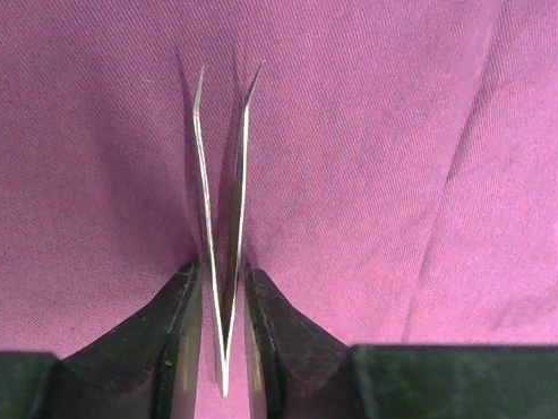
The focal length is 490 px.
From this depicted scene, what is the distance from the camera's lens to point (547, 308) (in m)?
0.231

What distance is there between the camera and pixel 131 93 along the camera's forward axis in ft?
0.362

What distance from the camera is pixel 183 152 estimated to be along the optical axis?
12.3 cm

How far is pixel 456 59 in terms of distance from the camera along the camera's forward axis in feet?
0.461

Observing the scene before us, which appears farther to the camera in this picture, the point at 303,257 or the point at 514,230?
the point at 514,230

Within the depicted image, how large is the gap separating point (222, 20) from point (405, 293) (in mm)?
122

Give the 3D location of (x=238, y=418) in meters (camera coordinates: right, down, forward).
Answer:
(-0.016, 0.083, 0.191)

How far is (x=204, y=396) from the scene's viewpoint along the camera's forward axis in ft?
0.579

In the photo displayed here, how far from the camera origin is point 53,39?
98 millimetres

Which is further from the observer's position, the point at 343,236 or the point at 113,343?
the point at 343,236

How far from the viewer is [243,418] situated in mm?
193

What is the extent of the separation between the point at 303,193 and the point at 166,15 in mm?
63

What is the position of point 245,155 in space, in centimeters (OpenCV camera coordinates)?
(-0.9, -1.4, 12.9)

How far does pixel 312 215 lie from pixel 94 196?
0.064m

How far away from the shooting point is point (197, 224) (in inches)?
5.36

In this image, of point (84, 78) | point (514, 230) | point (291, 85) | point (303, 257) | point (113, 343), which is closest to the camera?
point (113, 343)

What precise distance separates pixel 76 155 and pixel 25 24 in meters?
0.031

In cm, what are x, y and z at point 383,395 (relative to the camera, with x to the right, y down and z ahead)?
(0.7, 1.3, 3.3)

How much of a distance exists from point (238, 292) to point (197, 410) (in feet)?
0.187

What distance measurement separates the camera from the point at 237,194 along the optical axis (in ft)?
0.440

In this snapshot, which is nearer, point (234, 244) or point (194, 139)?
point (194, 139)

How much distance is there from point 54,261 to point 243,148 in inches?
2.30

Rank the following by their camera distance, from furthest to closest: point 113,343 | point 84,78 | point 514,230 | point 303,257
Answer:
1. point 514,230
2. point 303,257
3. point 84,78
4. point 113,343
